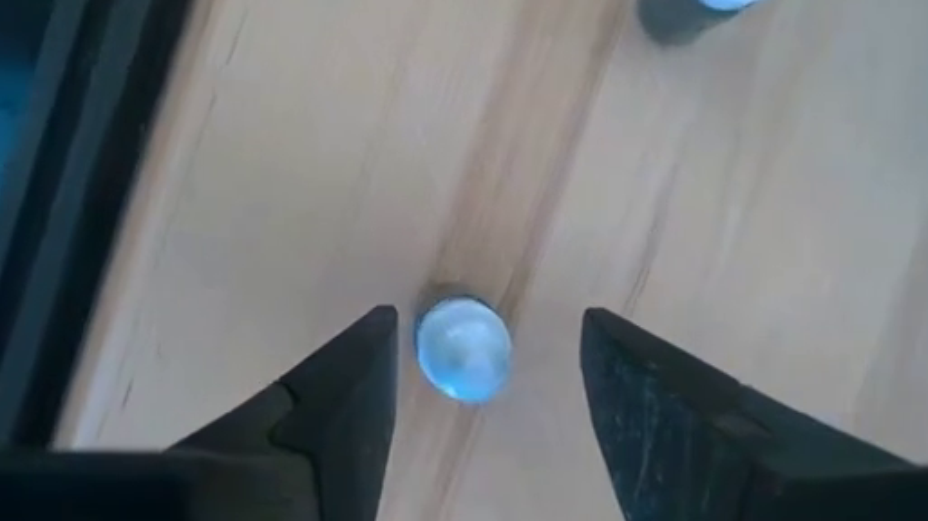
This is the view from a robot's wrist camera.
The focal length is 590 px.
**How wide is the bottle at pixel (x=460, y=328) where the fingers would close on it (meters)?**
0.02 m

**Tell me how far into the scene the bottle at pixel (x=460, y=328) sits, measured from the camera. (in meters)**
0.11 m

